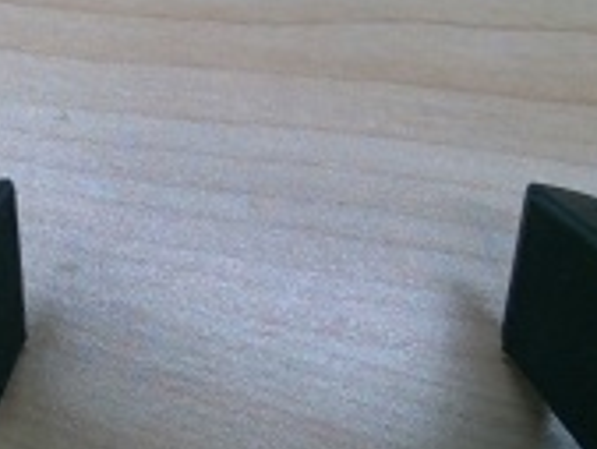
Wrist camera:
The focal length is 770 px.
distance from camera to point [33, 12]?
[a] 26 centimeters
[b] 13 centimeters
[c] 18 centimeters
b
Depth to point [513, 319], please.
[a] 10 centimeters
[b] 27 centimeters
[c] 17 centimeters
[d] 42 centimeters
a
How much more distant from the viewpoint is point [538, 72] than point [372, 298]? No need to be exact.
2 centimeters
